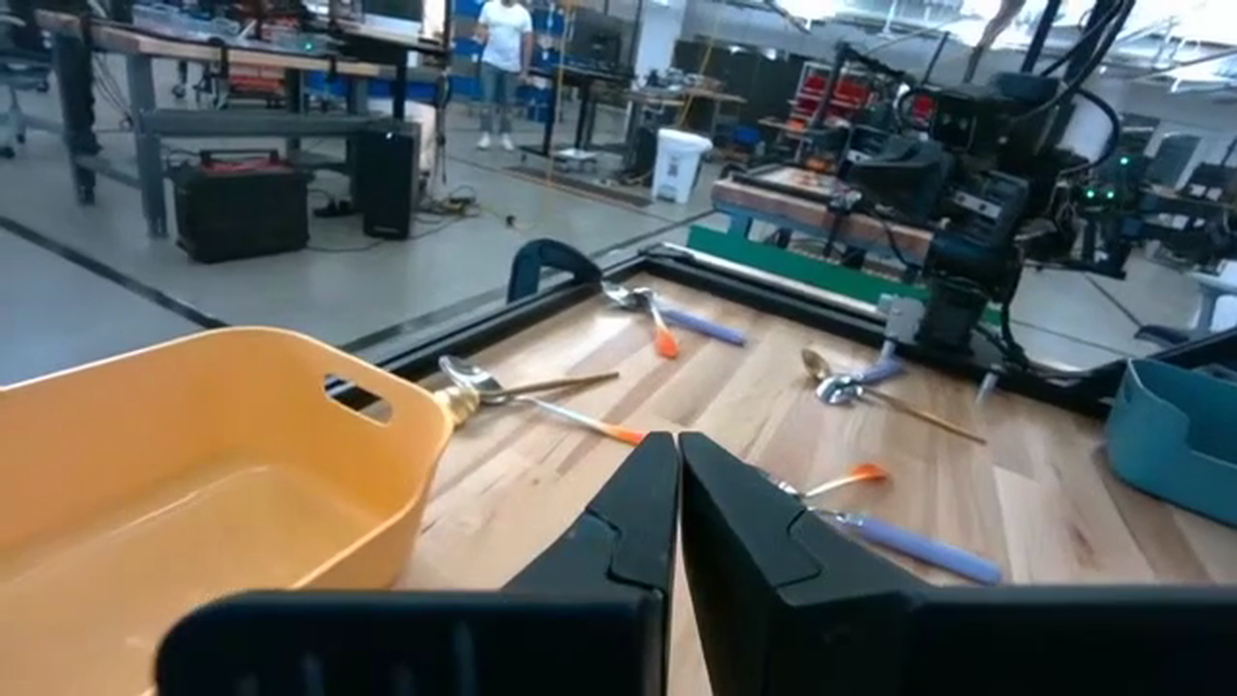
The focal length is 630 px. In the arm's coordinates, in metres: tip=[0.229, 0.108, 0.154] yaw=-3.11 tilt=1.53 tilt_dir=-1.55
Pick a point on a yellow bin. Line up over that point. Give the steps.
Yellow bin: at (203, 484)
Spot straight below the gripper: below the picture
Offset right in the picture ≈ -0.196 m
Offset up in the picture ≈ 0.169 m
Picture right, in the arm's axes = (cos(yaw), sin(yaw)) = (cos(-3.11), sin(-3.11)) = (-1.000, -0.032)
Picture up, in the arm's axes = (-sin(yaw), cos(yaw)) = (0.032, -1.000)
Move = offset right × picture right + offset up × picture up = -0.196 × (-1.000, -0.032) + 0.169 × (0.032, -1.000) = (0.201, -0.163) m
New position = tip + move = (0.229, 0.108) + (0.201, -0.163) = (0.430, -0.055) m
Length of the move = √(0.201² + (-0.163)²) = 0.259 m
Lined up before moving (within 0.02 m)? 0.259 ≥ 0.02, so no
